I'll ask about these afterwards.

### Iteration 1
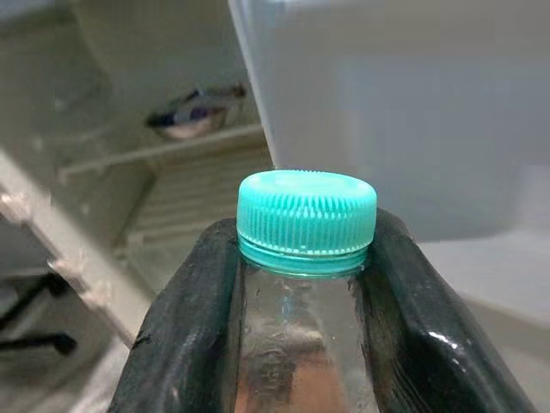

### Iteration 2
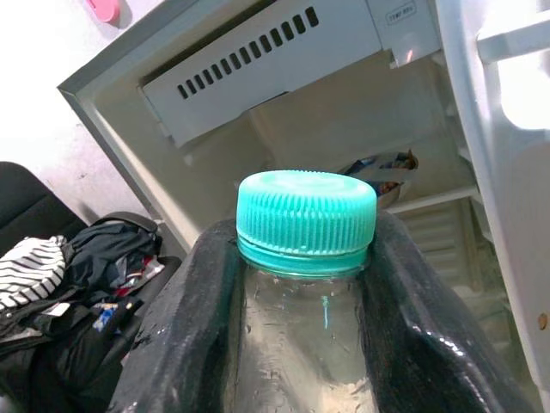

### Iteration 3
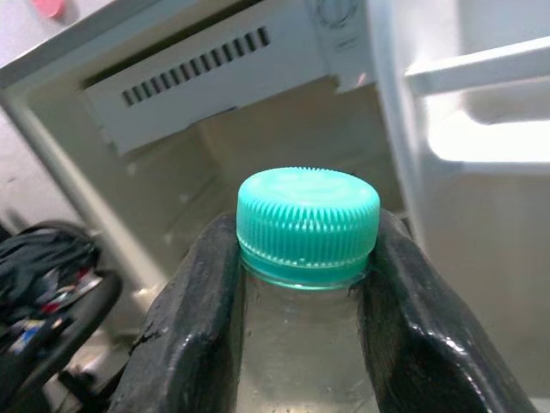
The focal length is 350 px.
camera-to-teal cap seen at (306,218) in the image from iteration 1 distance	6.5 centimetres.
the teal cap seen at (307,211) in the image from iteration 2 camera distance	6.7 centimetres.
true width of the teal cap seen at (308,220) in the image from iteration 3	3.0 centimetres.
